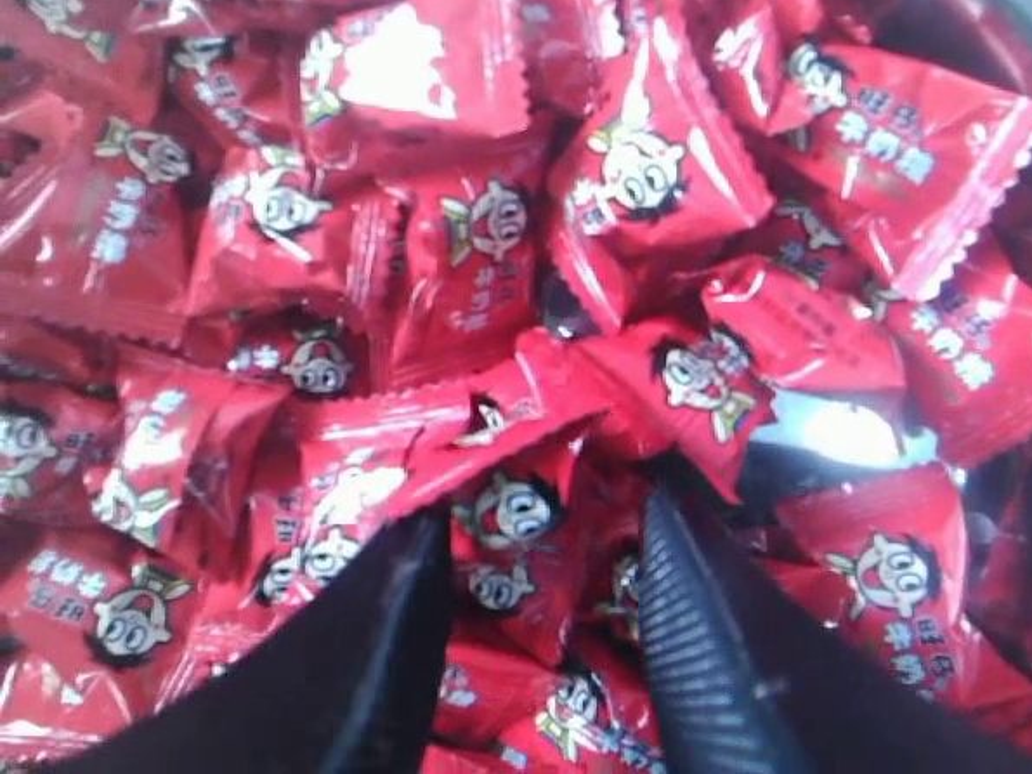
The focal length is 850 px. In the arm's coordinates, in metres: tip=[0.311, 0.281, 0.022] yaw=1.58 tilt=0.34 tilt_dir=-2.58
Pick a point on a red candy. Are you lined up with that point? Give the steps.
Red candy: at (999, 361)
Where the gripper would land: (570, 504)
Error right in the image ≈ 0.063 m
Error up in the image ≈ 0.026 m
Image right, in the arm's axes = (cos(yaw), sin(yaw)) = (cos(1.58), sin(1.58)) = (-0.009, 1.000)
Image up, in the arm's axes = (-sin(yaw), cos(yaw)) = (-1.000, -0.009)
Move = error right × image right + error up × image up = 0.063 × (-0.009, 1.000) + 0.026 × (-1.000, -0.009) = (-0.027, 0.063) m
Target = tip + move = (0.311, 0.281) + (-0.027, 0.063) = (0.284, 0.344) m
Distance to move = √((-0.027)² + 0.063²) = 0.069 m
Lined up (within 0.02 m)? 0.069 ≥ 0.02, so no
